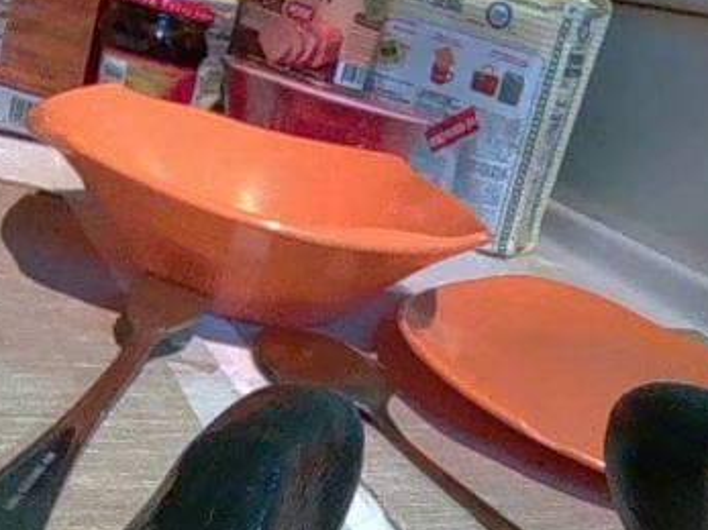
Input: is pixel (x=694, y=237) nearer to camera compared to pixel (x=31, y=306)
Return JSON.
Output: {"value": false}
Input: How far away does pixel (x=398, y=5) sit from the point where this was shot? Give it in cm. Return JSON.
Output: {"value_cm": 56.9}
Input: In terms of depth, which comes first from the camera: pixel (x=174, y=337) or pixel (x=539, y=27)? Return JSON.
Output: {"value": "pixel (x=174, y=337)"}
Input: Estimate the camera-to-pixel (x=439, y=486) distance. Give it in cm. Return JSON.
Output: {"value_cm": 24.2}
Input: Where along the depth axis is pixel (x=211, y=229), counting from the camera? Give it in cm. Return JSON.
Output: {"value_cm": 27.1}
